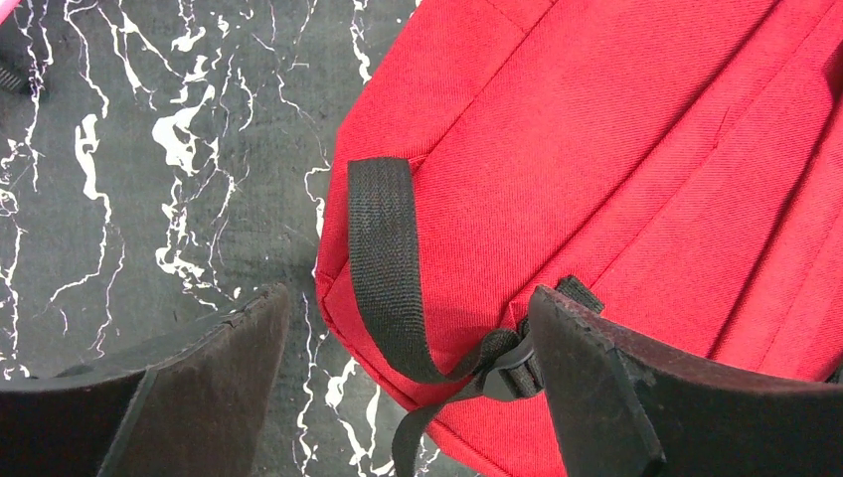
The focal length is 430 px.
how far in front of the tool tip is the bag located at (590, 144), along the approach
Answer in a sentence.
Along where the gripper points, the separation between its tips and the bag located at (590, 144) is 99 millimetres.
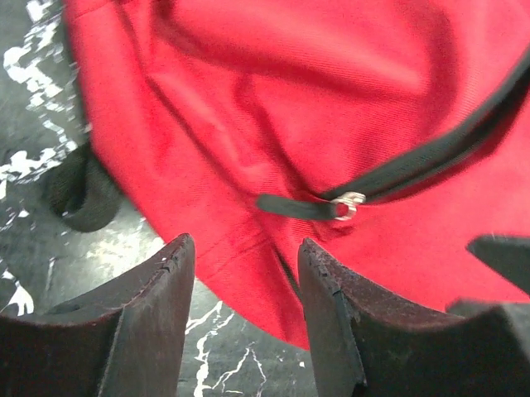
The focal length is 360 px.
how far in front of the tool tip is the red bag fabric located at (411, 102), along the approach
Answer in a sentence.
Along where the gripper points, the separation between its tips and the red bag fabric located at (411, 102) is 79 millimetres.
